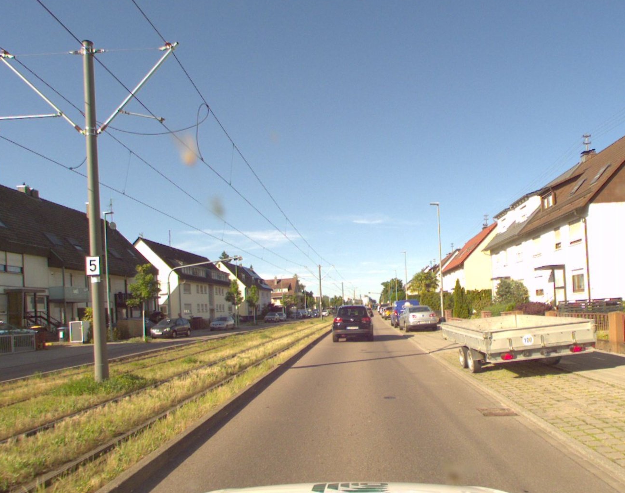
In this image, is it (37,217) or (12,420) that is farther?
(37,217)

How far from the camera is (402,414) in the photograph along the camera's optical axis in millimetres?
6255

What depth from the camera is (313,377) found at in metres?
10.1

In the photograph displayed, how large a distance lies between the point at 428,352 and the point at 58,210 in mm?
42004

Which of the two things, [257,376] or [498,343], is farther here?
[257,376]

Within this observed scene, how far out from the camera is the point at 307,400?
7503 millimetres

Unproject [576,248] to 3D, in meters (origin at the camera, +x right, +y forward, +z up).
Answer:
(14.65, 24.91, -0.15)

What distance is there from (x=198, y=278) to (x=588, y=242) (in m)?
51.9

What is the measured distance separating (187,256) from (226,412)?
68859 mm

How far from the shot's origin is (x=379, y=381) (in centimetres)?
923

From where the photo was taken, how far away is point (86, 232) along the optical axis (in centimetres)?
4608

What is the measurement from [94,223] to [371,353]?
42.2 m

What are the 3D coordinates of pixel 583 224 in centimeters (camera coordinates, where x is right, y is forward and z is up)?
(1446, 2402, 112)

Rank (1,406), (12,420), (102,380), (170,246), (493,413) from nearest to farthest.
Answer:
(493,413), (12,420), (1,406), (102,380), (170,246)

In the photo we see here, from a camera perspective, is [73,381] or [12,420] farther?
[73,381]

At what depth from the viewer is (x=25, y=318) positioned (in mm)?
31246

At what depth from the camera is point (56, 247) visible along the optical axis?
37400 millimetres

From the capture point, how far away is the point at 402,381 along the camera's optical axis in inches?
359

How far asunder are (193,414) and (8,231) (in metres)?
33.1

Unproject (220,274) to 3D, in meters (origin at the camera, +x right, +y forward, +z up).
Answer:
(-14.59, 76.68, -4.74)

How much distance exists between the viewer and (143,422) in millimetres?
6397

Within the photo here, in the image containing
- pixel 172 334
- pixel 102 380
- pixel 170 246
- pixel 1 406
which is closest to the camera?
pixel 1 406

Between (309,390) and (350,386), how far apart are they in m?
0.83
